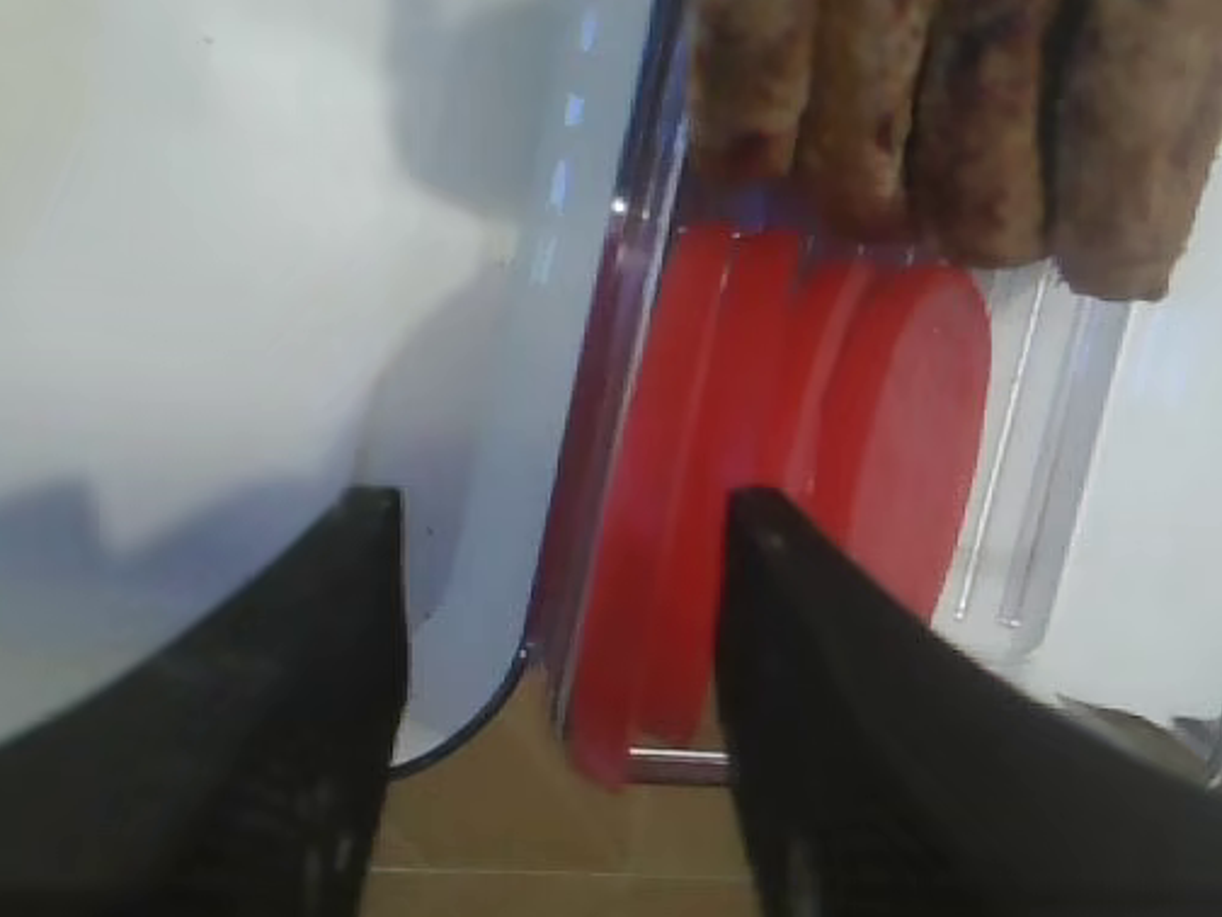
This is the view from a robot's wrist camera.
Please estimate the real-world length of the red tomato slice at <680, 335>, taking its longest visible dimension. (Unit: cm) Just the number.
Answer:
7.7
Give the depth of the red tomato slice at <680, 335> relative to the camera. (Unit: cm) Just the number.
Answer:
15.3
